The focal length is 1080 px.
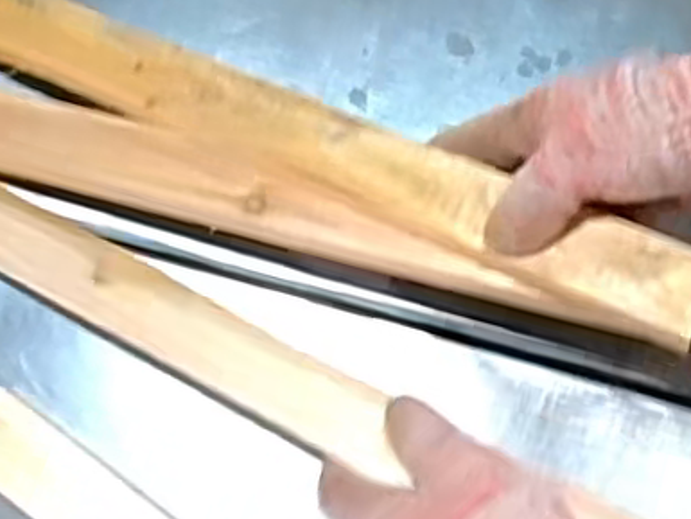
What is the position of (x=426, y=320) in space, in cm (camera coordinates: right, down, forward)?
(4.1, 3.1, 54.5)

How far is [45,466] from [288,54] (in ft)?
0.81

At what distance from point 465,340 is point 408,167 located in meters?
0.10

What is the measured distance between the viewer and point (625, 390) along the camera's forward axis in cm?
53.0

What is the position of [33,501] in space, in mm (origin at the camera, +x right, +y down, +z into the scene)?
(-149, 115, 530)

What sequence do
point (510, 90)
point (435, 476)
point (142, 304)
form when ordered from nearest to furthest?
point (435, 476) < point (142, 304) < point (510, 90)

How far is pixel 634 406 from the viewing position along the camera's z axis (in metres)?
0.53

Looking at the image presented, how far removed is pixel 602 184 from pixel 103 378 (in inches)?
10.72

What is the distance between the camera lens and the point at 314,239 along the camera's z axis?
50.3cm

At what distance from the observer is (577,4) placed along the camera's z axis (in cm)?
57.7

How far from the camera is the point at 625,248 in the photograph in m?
0.45

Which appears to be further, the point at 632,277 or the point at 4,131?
the point at 4,131

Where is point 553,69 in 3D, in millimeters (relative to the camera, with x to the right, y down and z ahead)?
(112, -103, 571)

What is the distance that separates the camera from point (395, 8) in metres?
0.59

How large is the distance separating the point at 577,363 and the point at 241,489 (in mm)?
178

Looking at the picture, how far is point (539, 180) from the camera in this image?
44.1cm

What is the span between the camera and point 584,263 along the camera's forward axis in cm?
45.5

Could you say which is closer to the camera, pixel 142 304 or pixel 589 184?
pixel 589 184

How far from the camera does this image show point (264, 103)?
20.03 inches

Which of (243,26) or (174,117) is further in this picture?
(243,26)

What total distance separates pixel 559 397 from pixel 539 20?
204 millimetres

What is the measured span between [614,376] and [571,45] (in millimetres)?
178

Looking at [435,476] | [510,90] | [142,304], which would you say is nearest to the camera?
[435,476]
